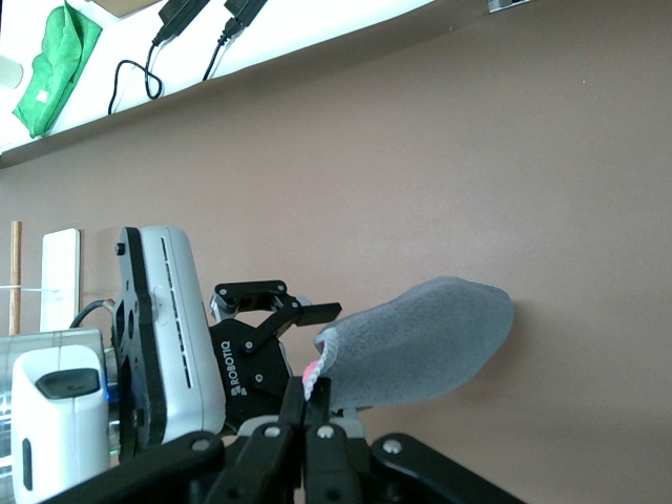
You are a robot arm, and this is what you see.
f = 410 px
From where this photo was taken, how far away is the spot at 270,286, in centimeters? Roughly 31.8 centimeters from the viewpoint.
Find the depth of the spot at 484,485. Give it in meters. Roughly 0.094 meters.
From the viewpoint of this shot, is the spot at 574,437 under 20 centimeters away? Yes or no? no
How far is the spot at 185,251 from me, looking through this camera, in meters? Roughly 0.249 meters from the viewpoint.
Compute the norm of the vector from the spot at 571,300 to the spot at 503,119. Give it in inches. My estimate is 9.1 inches.
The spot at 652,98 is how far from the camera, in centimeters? Somewhere near 43.7 centimeters.
